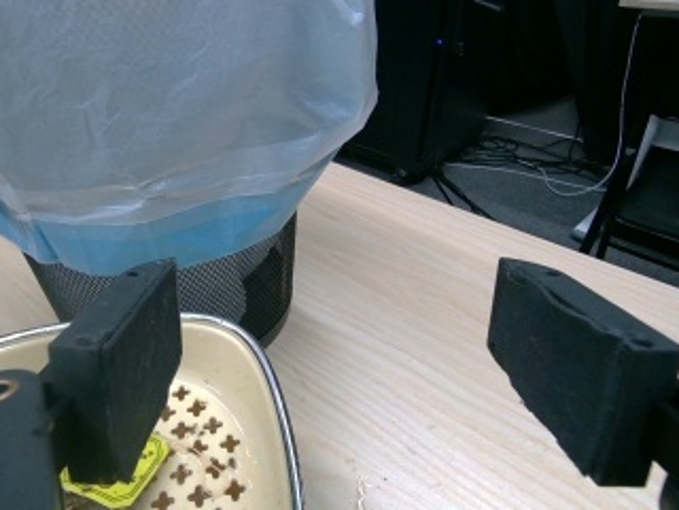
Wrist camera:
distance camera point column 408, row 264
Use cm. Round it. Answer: 45
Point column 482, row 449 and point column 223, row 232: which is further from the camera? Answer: point column 482, row 449
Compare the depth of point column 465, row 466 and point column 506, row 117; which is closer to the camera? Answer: point column 465, row 466
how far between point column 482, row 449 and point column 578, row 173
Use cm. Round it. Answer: 210
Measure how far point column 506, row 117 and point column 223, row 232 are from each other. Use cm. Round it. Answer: 240
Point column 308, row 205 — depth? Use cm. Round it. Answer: 54
